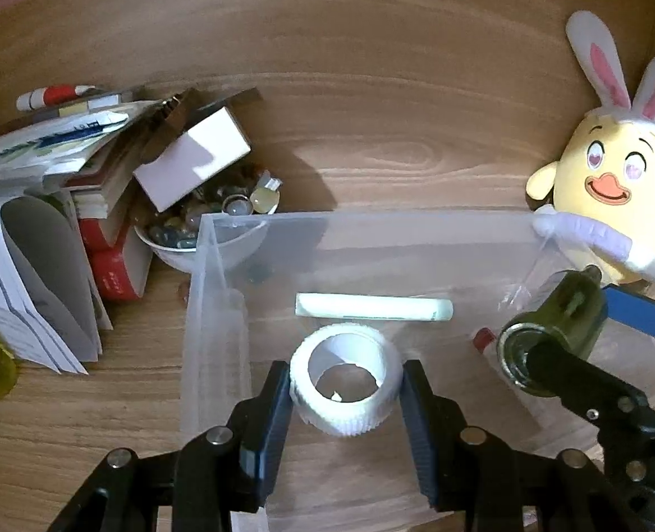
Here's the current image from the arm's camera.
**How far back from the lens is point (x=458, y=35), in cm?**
approximately 22.8 cm

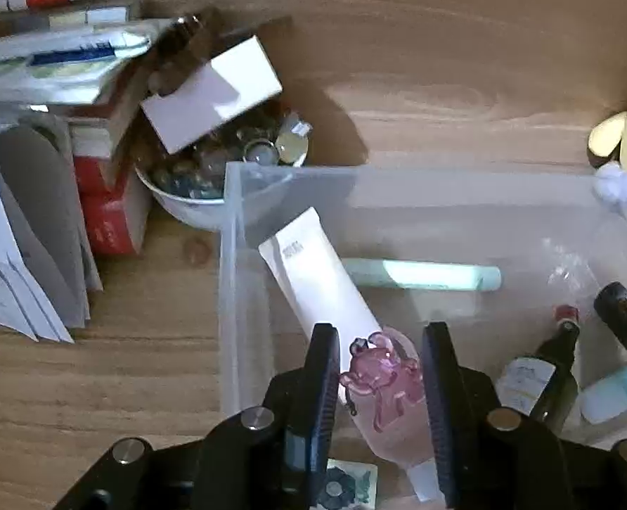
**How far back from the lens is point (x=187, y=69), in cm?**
approximately 19.5 cm

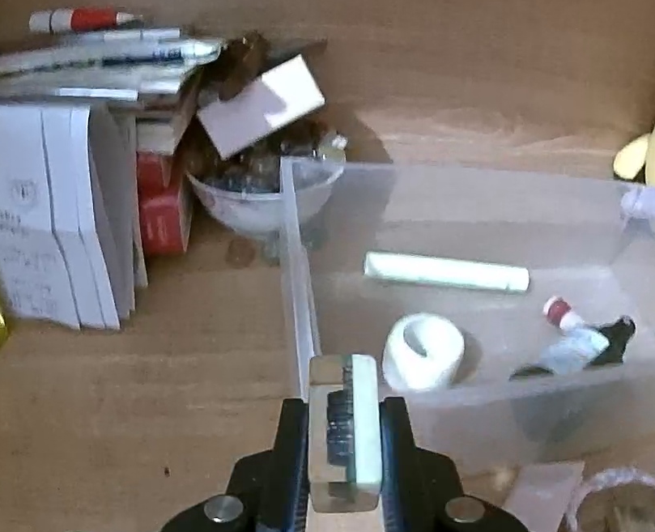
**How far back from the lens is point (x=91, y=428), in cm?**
approximately 21.6 cm

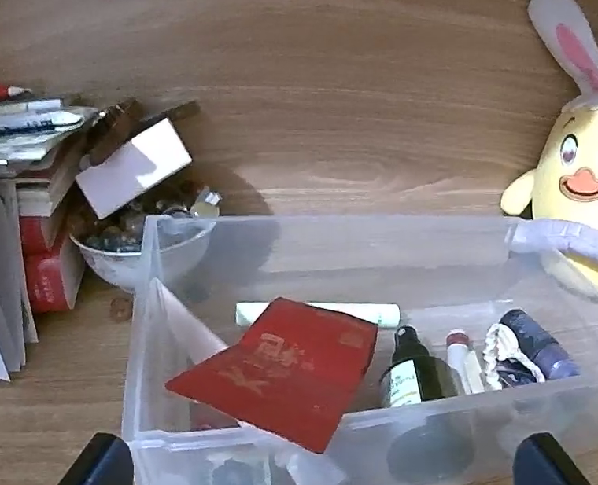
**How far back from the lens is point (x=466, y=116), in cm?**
approximately 41.0 cm

